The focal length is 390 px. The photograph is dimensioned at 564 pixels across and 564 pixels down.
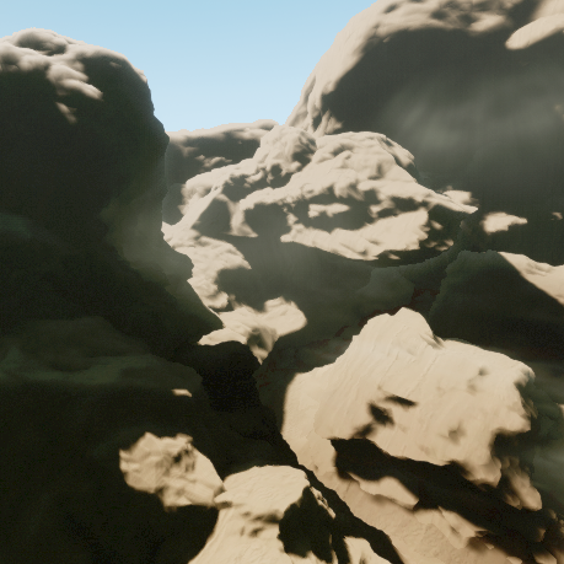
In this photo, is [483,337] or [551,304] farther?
[483,337]

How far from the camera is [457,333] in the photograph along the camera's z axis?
4910 centimetres

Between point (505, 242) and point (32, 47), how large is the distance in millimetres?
70484

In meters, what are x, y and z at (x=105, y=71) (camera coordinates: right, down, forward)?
(-14.55, -17.06, 32.51)

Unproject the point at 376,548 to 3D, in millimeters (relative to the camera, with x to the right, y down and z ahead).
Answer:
(4605, 13109, 18747)

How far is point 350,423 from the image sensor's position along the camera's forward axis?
1192 inches

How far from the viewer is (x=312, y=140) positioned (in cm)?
6176

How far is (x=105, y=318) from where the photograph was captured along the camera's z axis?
2697 centimetres

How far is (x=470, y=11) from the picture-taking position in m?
86.8

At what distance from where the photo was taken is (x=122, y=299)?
27.9 metres

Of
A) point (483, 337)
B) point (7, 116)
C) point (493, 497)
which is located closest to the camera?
point (493, 497)

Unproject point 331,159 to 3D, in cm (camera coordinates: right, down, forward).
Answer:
(669, -1709, 5728)

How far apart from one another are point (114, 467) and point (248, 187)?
171 feet

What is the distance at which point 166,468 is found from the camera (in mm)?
16143

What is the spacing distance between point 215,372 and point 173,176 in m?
61.5

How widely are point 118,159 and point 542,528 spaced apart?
1499 inches

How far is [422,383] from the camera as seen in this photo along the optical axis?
31233 millimetres

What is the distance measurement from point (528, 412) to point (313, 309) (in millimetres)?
27699

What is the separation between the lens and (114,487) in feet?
51.6

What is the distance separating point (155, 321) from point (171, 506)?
1546 cm

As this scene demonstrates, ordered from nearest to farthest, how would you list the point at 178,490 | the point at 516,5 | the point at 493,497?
the point at 178,490
the point at 493,497
the point at 516,5

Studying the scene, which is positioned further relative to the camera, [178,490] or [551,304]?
[551,304]
